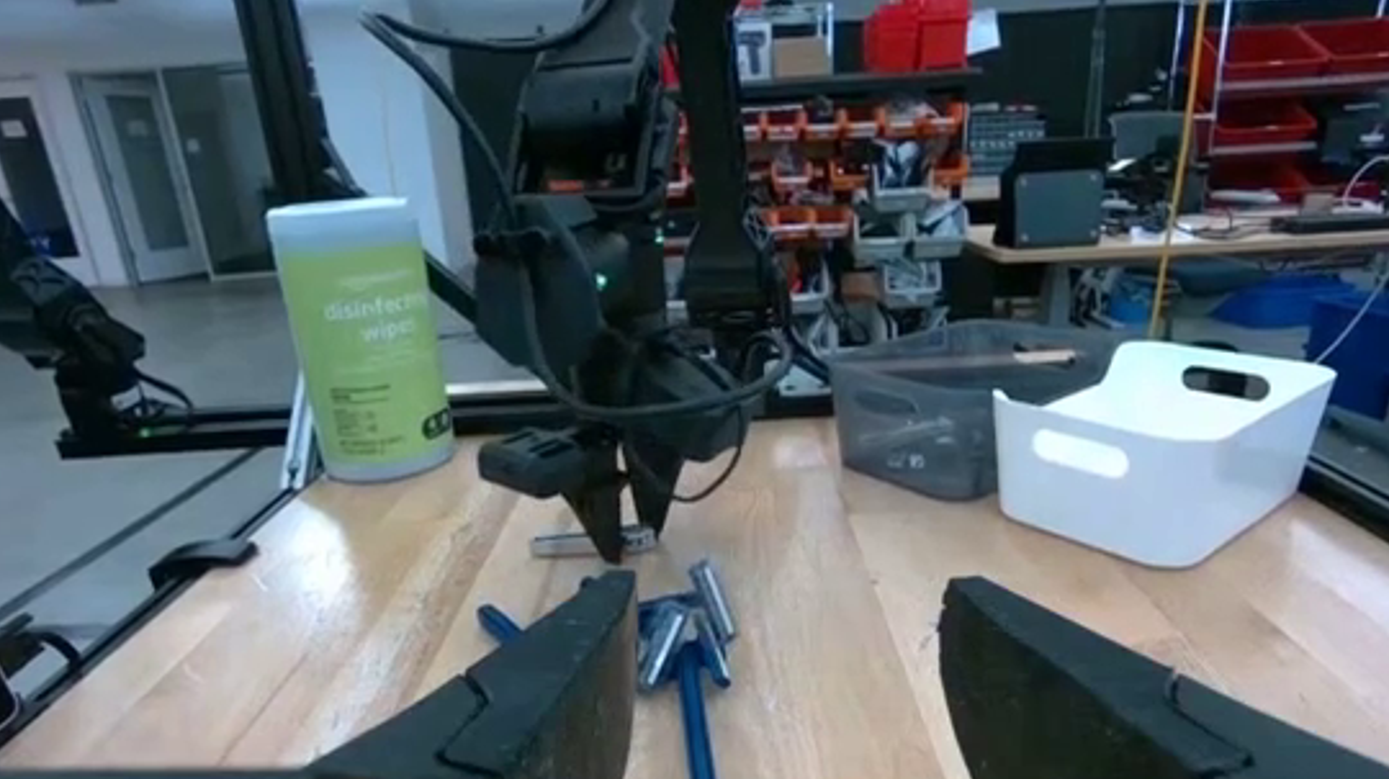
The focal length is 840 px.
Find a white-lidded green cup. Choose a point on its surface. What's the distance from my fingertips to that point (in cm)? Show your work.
Where the fingertips would meet: pixel (782, 603), depth ~ 10.9 cm
White-lidded green cup: pixel (343, 240), depth ~ 58.7 cm
Ahead = object depth - fingertip depth = 58.7 - 10.9 = 47.8 cm
Right of the fingertips ~ -26.3 cm
Down from the fingertips ~ -17.4 cm
Distance = sqrt(ahead**2 + right**2 + down**2) = sqrt(47.8**2 + (-26.3)**2 + (-17.4)**2) = 57.3 cm
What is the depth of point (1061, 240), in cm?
229.2
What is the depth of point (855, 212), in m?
2.371
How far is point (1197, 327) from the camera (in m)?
3.404
